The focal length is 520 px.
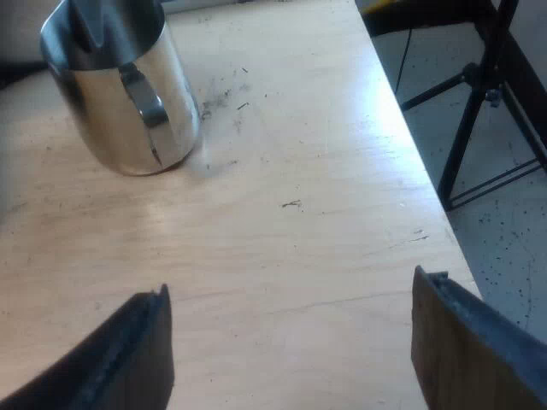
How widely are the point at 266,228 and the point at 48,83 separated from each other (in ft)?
0.711

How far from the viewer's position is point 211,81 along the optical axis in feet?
1.292

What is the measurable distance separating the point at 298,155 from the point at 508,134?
1147 mm

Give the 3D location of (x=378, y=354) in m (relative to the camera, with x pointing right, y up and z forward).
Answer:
(0.051, -0.074, 0.274)

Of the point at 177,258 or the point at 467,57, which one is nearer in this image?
the point at 177,258

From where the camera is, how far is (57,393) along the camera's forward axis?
0.239ft

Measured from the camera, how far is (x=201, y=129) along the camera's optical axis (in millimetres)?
369

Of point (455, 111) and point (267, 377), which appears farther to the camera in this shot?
point (455, 111)

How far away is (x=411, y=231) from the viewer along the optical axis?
1.029 feet

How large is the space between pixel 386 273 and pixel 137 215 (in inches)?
6.25

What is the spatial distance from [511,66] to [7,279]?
1.444m

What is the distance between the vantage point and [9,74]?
40.9cm

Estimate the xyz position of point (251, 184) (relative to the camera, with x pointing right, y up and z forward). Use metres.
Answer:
(-0.019, 0.019, 0.340)

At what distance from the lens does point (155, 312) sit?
0.333 feet

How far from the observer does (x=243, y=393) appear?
10.52 inches

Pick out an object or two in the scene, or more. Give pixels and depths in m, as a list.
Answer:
- steel pitcher (120,93): 0.284 m

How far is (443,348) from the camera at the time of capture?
103 millimetres

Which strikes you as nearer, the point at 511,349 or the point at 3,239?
the point at 511,349
